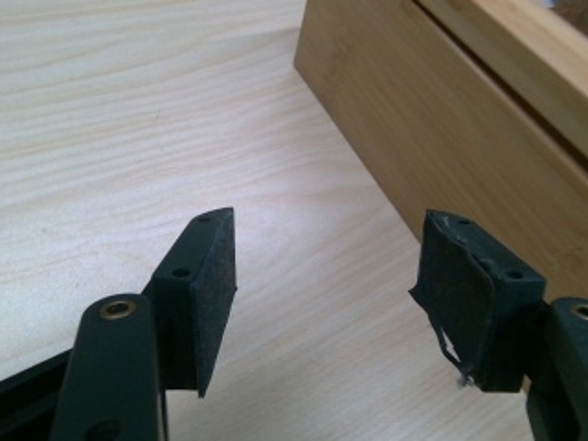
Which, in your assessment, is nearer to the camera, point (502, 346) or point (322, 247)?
point (502, 346)

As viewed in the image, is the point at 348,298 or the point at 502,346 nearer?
the point at 502,346

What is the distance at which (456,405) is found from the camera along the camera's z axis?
0.14 metres

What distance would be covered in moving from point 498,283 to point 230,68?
7.27 inches

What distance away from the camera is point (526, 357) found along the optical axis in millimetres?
72

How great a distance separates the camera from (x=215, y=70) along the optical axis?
0.693ft

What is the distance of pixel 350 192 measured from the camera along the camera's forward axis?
0.18 m

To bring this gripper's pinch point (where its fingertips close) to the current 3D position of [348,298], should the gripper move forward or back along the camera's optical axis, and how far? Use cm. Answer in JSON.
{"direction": "forward", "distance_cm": 4.4}

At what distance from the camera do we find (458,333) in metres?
0.08

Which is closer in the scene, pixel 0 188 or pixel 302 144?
pixel 0 188

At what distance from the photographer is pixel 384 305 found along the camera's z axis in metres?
0.16

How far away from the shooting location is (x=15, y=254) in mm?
143

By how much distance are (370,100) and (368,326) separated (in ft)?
0.32

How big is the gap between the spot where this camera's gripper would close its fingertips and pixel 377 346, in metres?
0.06

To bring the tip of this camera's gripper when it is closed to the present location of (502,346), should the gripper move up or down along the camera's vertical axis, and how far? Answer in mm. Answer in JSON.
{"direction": "down", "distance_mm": 17}

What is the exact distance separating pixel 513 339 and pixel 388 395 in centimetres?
7.9

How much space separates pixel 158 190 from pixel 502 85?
0.13 meters

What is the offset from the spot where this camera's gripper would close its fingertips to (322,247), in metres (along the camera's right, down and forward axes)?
(0.001, 0.005, 0.054)

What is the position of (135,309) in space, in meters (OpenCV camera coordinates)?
(-0.027, 0.015, 0.069)

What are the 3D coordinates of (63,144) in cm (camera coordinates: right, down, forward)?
(-10.0, -3.3, 17.1)

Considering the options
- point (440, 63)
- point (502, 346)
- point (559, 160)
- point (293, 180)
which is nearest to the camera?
point (502, 346)

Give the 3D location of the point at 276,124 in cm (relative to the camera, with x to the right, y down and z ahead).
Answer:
(-0.9, -4.8, 19.8)

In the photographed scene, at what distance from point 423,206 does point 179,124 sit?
0.12m

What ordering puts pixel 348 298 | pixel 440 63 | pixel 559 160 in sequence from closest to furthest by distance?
pixel 559 160
pixel 440 63
pixel 348 298

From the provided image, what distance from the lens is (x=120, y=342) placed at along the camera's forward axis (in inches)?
2.40

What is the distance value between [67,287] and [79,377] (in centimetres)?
10.0

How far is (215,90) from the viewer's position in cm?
20.3
